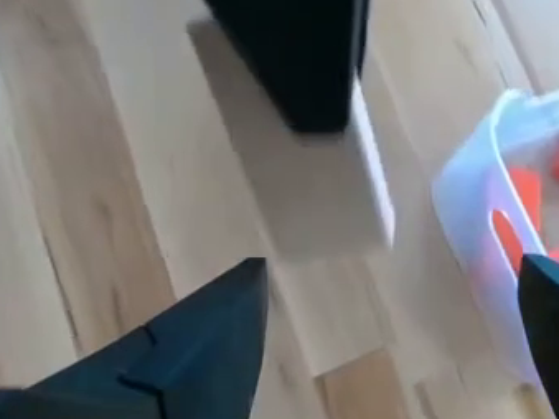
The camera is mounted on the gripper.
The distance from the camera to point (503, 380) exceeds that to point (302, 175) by 13 cm.
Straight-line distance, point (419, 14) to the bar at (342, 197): 21 cm.
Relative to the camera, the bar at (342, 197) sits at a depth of 14 cm.
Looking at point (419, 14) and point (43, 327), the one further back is point (419, 14).
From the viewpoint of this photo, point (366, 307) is 26 cm away.
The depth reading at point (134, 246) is 25 cm.
